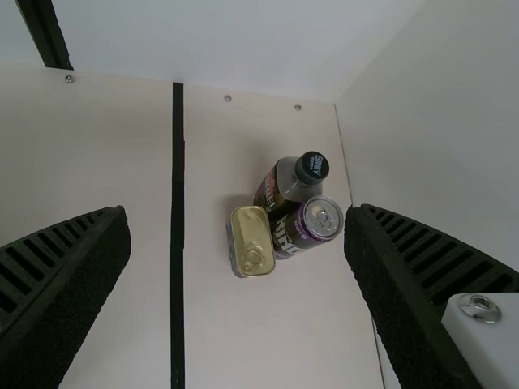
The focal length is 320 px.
Does a 4 centimetres opening suffice to grasp the gold-lidded tin near (251, 249) across its width? Reply YES or NO.
NO.

